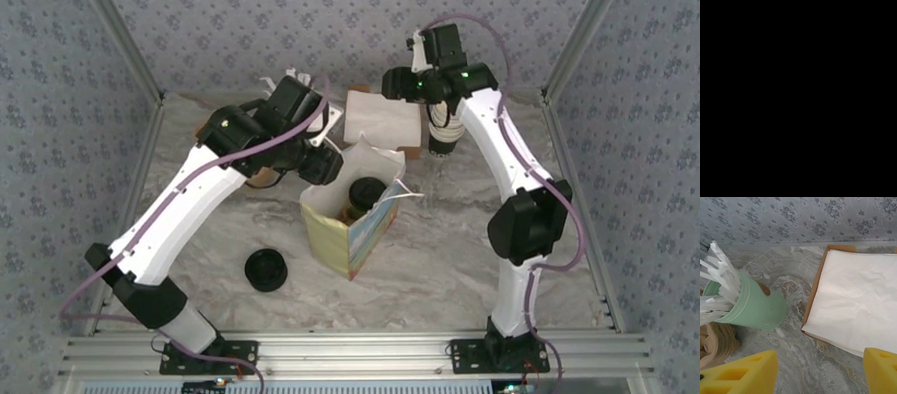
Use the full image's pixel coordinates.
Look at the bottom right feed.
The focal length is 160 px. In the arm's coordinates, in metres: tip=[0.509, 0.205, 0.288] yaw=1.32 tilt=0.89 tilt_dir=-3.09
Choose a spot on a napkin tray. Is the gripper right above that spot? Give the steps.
Napkin tray: at (871, 300)
Going straight down, the gripper lands at: (864, 359)
Offset right in the picture ≈ 0.029 m
Offset up in the picture ≈ 0.108 m
Picture right, in the arm's axes = (cos(yaw), sin(yaw)) = (cos(1.32), sin(1.32)) = (0.248, 0.969)
Picture up, in the arm's axes = (-sin(yaw), cos(yaw)) = (-0.969, 0.248)
Move = offset right * picture right + offset up * picture up = 0.029 * (0.248, 0.969) + 0.108 * (-0.969, 0.248) = (-0.097, 0.055) m
Target = tip + move = (0.509, 0.205) + (-0.097, 0.055) = (0.412, 0.260) m
Length of the move = sqrt((-0.097)^2 + 0.055^2) = 0.112 m
Lined up (within 0.02 m)? 0.112 >= 0.02, so no
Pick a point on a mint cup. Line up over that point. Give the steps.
Mint cup: at (748, 305)
Going straight down, the gripper lands at: (864, 359)
Offset right in the picture ≈ -0.189 m
Offset up in the picture ≈ 0.098 m
Picture right, in the arm's axes = (cos(yaw), sin(yaw)) = (cos(1.32), sin(1.32)) = (0.248, 0.969)
Picture up, in the arm's axes = (-sin(yaw), cos(yaw)) = (-0.969, 0.248)
Move = offset right * picture right + offset up * picture up = -0.189 * (0.248, 0.969) + 0.098 * (-0.969, 0.248) = (-0.142, -0.159) m
Target = tip + move = (0.509, 0.205) + (-0.142, -0.159) = (0.367, 0.046) m
Length of the move = sqrt((-0.142)^2 + (-0.159)^2) = 0.213 m
Lined up before the move (within 0.02 m)? 0.213 >= 0.02, so no
